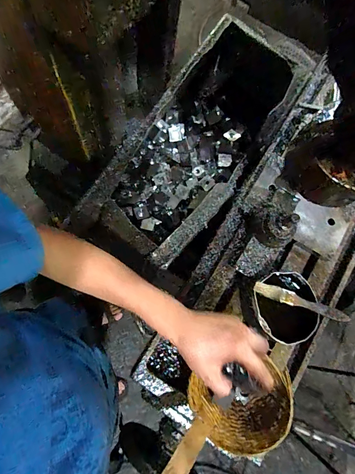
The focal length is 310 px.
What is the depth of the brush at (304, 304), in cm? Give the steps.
Opposite edges: (253, 286), (350, 318)
Physical size across the view: about 15.7 cm
Apparent size = sqrt((350 - 253)^2 + (318 - 286)^2) = 102 px
Depth = focal length * physical size / apparent size = 310 * 15.7 / 102 = 47.7 cm
